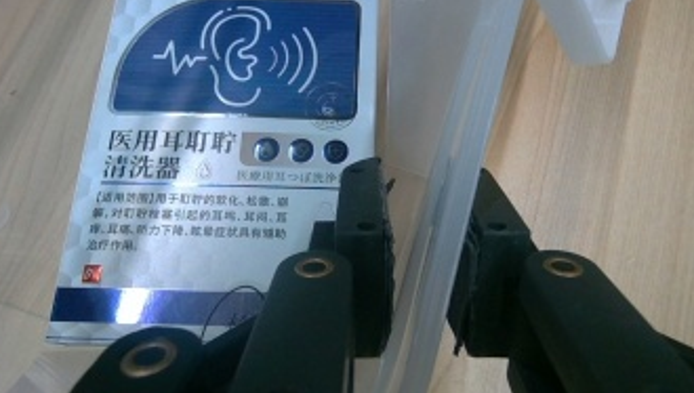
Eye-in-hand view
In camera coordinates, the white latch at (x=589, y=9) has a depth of 11.3 cm.
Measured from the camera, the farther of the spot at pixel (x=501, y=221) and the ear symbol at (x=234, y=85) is the ear symbol at (x=234, y=85).
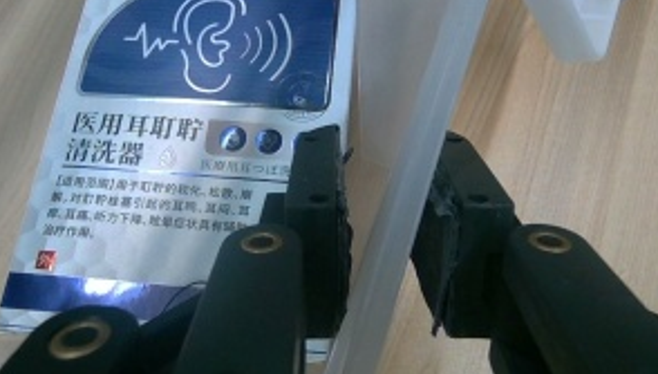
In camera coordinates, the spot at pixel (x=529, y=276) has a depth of 6.7 cm.
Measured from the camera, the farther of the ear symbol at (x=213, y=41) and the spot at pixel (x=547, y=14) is the ear symbol at (x=213, y=41).
